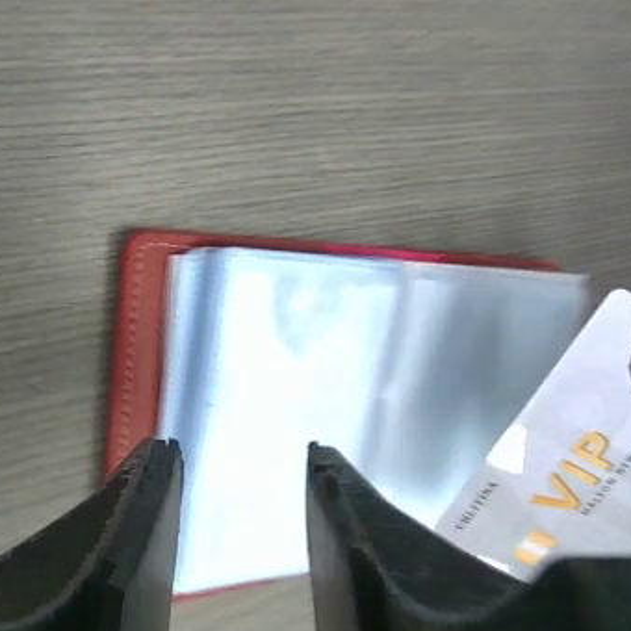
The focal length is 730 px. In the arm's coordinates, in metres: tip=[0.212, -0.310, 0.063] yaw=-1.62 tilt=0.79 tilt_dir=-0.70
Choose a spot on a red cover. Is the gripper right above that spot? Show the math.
Red cover: at (136, 364)
Where the gripper would land: (155, 407)
Gap right in the image ≈ -0.004 m
Gap up in the image ≈ 0.011 m
Image right, in the arm's axes = (cos(yaw), sin(yaw)) = (cos(-1.62), sin(-1.62)) = (-0.049, -0.999)
Image up, in the arm's axes = (-sin(yaw), cos(yaw)) = (0.999, -0.049)
Move = gap right · image right + gap up · image up = -0.004 · (-0.049, -0.999) + 0.011 · (0.999, -0.049) = (0.011, 0.003) m
Target = tip + move = (0.212, -0.310) + (0.011, 0.003) = (0.223, -0.307) m
Distance to move = √(0.011² + 0.003²) = 0.011 m
Lined up (within 0.02 m)? 0.011 < 0.02, so yes
